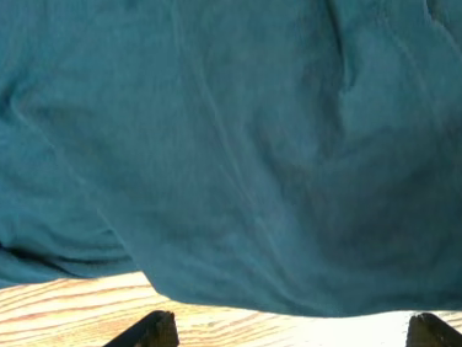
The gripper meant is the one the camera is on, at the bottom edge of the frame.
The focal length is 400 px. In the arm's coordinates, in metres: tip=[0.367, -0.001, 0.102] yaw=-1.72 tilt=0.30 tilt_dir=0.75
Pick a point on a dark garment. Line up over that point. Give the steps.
Dark garment: pixel (229, 129)
Where the gripper would land: (343, 206)
Offset right in the picture ≈ -0.060 m
Offset up in the picture ≈ 0.036 m
Picture right, in the arm's axes = (cos(yaw), sin(yaw)) = (cos(-1.72), sin(-1.72)) = (-0.149, -0.989)
Picture up, in the arm's axes = (-sin(yaw), cos(yaw)) = (0.989, -0.149)
Move = offset right * picture right + offset up * picture up = -0.060 * (-0.149, -0.989) + 0.036 * (0.989, -0.149) = (0.045, 0.054) m
Target = tip + move = (0.367, -0.001) + (0.045, 0.054) = (0.412, 0.053) m
Length of the move = sqrt(0.045^2 + 0.054^2) = 0.070 m
Lined up before moving (within 0.02 m)? 0.070 >= 0.02, so no
